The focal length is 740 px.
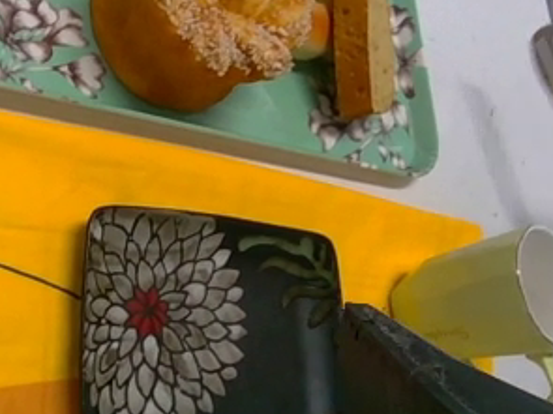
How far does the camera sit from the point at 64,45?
429 millimetres

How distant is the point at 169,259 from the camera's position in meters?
0.424

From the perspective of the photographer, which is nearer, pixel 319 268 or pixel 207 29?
pixel 207 29

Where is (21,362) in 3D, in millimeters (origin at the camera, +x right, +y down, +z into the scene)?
(-129, 79, 356)

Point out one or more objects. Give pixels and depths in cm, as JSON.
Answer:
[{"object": "plate", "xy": [209, 379], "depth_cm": 42.7}]

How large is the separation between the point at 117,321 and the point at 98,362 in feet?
0.091

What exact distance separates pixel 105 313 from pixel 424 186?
0.344 metres

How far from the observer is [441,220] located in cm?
62.6

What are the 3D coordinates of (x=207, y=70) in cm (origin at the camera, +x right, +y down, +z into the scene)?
(-4.0, -7.7, 41.8)

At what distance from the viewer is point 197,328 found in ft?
1.412

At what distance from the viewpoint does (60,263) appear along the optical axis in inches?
15.12

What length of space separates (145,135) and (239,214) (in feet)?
0.259

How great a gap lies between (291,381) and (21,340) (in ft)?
0.591

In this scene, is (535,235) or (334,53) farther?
(334,53)

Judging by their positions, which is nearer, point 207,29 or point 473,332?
point 207,29

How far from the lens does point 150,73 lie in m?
0.434

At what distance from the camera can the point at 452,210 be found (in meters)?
0.663

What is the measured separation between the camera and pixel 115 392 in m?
0.380
